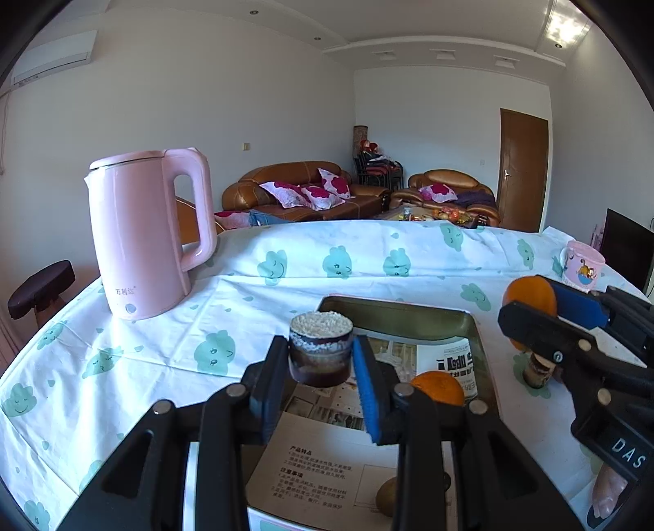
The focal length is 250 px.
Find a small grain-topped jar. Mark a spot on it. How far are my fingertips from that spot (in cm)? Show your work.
Where the fingertips would meet: pixel (319, 344), depth ~ 13.1 cm
Small grain-topped jar: pixel (321, 347), depth ~ 11.2 cm
Ahead = object depth - fingertip depth = 11.2 - 13.1 = -1.9 cm
Right of the fingertips ~ 0.1 cm
Down from the fingertips ~ -0.3 cm
Distance = sqrt(ahead**2 + right**2 + down**2) = sqrt((-1.9)**2 + 0.1**2 + (-0.3)**2) = 1.9 cm
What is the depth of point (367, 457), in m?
0.137
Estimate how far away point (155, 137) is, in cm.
151.2
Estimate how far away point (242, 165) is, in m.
2.391
